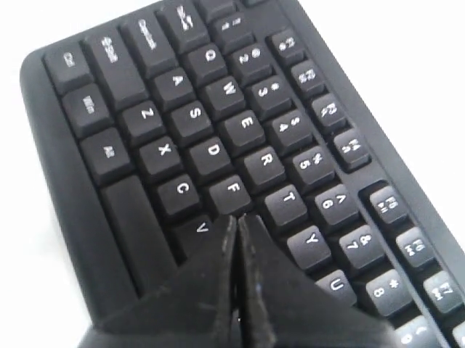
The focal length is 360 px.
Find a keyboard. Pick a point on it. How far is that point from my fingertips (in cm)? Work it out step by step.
Where the fingertips would meet: at (236, 259), depth ≈ 12.0 cm
Keyboard: at (182, 114), depth ≈ 15.9 cm
Ahead = object depth - fingertip depth = 15.9 - 12.0 = 3.9 cm
Right of the fingertips ≈ -2.4 cm
Down from the fingertips ≈ -5.4 cm
Total distance = √(ahead² + right² + down²) = √(3.9² + (-2.4)² + (-5.4)²) = 7.1 cm
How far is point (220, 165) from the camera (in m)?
0.15
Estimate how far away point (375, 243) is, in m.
0.14
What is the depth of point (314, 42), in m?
0.17
